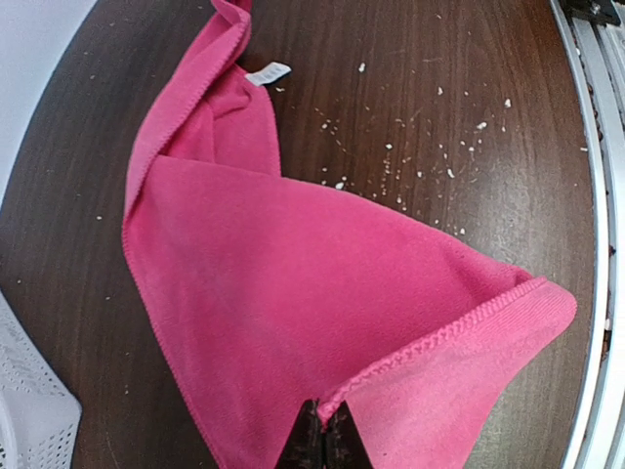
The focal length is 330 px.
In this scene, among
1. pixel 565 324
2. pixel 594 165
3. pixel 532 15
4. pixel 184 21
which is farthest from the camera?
pixel 184 21

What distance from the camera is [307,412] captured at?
8.2 centimetres

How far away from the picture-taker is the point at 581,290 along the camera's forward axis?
6.68 inches

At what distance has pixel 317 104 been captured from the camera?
0.235m

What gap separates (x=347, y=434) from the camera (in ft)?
0.234

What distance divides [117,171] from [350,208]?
0.230 m

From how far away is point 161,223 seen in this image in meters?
0.225

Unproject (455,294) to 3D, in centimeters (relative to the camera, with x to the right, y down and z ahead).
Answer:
(8.0, 3.0, 18.4)

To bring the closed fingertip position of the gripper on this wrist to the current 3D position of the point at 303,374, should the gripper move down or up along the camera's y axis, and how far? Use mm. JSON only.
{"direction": "down", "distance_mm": 27}

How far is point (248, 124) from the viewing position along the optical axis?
0.771ft

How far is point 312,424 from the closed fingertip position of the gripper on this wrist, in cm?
1.8

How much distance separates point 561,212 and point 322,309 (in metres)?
0.174

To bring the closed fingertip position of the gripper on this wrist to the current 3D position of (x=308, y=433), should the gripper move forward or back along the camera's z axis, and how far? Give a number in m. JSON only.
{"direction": "back", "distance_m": 0.021}

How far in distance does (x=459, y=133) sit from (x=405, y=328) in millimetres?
138

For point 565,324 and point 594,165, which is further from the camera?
point 594,165

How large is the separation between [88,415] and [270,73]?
1.163 feet

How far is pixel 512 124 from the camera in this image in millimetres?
201

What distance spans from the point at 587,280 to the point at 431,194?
0.126 m

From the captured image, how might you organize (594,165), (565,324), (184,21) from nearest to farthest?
(565,324) → (594,165) → (184,21)

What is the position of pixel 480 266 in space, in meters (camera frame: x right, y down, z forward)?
(0.096, 0.013, 0.182)

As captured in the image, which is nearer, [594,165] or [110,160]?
[594,165]

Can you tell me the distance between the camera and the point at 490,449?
164mm

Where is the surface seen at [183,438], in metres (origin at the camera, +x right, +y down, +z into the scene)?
(-0.106, 0.148, 0.207)

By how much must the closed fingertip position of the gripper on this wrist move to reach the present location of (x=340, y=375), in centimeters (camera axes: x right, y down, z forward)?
(1.0, 2.4, 9.1)

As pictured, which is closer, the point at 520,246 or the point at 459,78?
the point at 520,246

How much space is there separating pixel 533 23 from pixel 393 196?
22.6cm

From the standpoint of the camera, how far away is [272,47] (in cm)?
25.8
